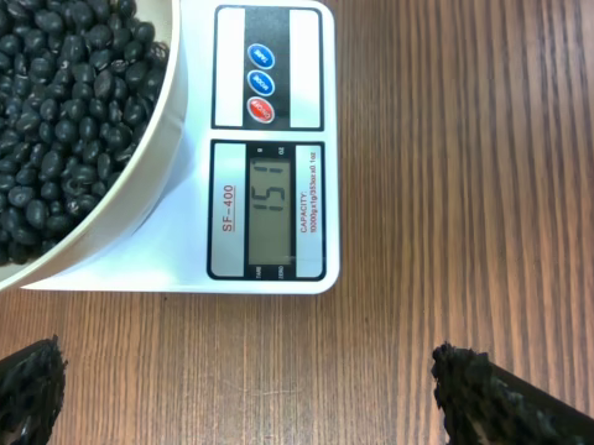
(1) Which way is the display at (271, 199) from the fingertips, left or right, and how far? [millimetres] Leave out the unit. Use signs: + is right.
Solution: 6
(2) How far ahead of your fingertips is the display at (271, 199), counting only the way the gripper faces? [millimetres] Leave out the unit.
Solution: 108
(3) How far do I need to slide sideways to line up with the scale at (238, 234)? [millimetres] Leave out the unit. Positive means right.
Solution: -9
